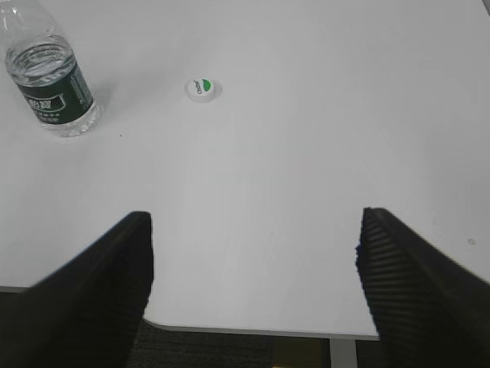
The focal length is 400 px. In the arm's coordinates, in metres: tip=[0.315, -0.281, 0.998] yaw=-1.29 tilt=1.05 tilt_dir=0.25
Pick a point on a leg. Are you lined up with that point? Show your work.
Leg: at (343, 351)
Spot straight below the gripper: (241, 367)
Offset right in the picture ≈ 0.094 m
Offset up in the picture ≈ 0.020 m
Picture right, in the arm's axes = (cos(yaw), sin(yaw)) = (cos(-1.29), sin(-1.29)) = (0.277, -0.961)
Picture up, in the arm's axes = (-sin(yaw), cos(yaw)) = (0.961, 0.277)
Move = offset right × picture right + offset up × picture up = 0.094 × (0.277, -0.961) + 0.020 × (0.961, 0.277) = (0.045, -0.085) m
Target = tip + move = (0.315, -0.281) + (0.045, -0.085) = (0.360, -0.366) m
Distance to move = √(0.045² + (-0.085)²) = 0.096 m
Lined up (within 0.02 m)? 0.096 ≥ 0.02, so no
